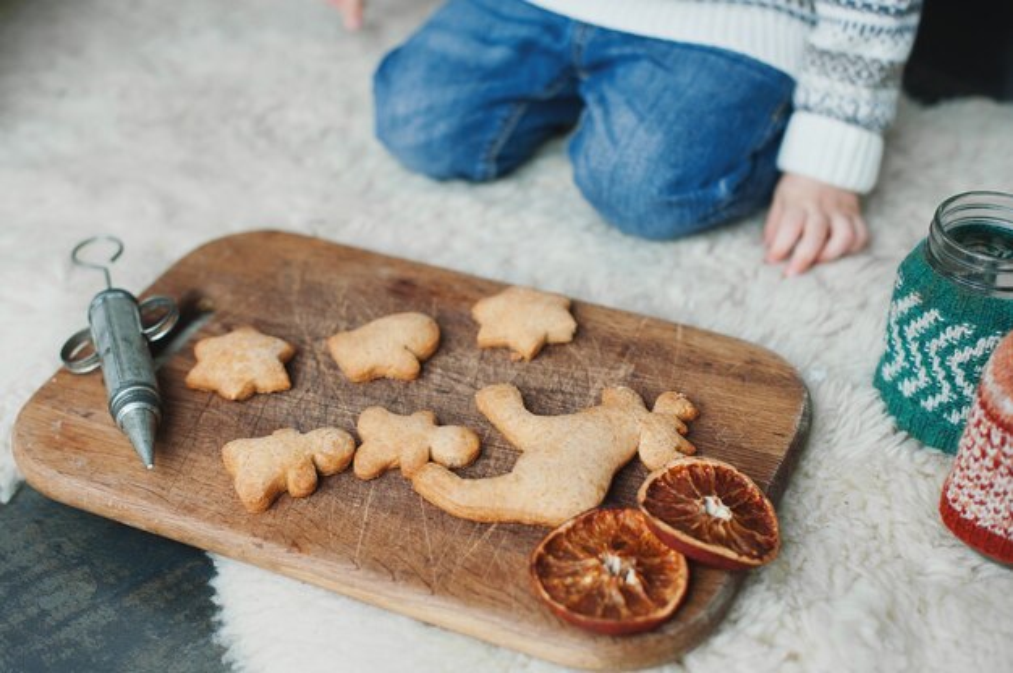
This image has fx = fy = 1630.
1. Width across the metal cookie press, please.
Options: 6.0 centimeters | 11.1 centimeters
6.0 centimeters
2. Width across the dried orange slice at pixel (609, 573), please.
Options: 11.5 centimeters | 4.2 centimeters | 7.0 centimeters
7.0 centimeters
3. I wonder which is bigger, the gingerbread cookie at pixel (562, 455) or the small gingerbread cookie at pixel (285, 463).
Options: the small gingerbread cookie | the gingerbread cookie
the gingerbread cookie
